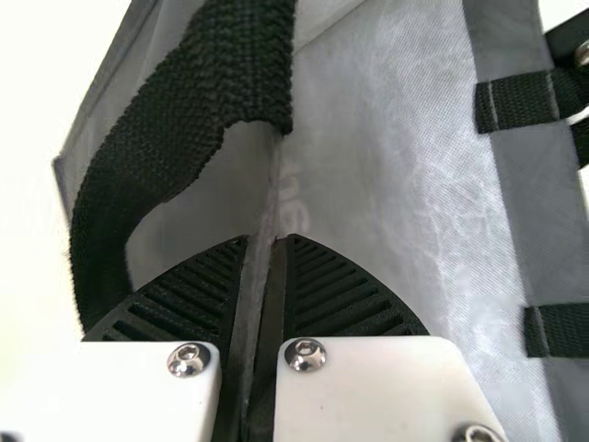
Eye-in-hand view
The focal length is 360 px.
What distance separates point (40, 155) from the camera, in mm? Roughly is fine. roughly 402 millimeters
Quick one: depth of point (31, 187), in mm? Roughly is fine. roughly 391 millimeters
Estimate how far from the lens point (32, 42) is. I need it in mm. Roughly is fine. roughly 413 millimeters
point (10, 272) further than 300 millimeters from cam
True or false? true
